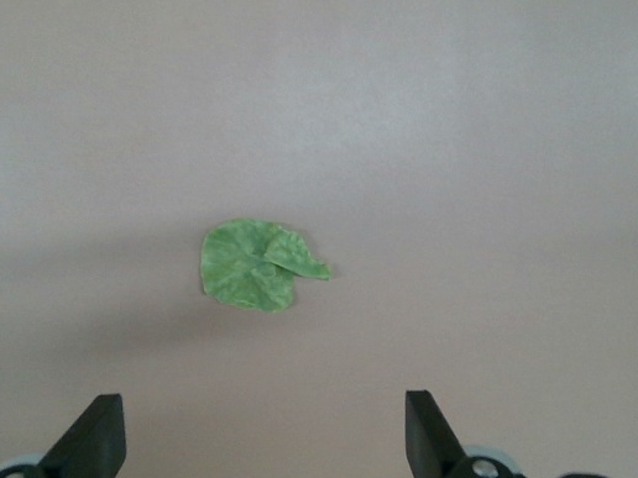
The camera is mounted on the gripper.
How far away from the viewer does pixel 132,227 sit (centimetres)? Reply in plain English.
The z-distance from the camera to pixel 132,227 is 51 cm.

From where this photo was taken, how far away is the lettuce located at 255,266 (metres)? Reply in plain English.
The lettuce located at 255,266 is at a depth of 0.53 m.

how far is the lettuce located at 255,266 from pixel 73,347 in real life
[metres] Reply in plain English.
Taking depth into account, pixel 73,347 and the lettuce located at 255,266 are 0.22 m apart.

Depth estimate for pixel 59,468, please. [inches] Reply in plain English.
Pixel 59,468 sits 4 in from the camera.

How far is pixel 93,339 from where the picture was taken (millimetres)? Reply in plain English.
From where the picture was taken, pixel 93,339 is about 525 mm away.

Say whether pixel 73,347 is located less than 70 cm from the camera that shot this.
yep

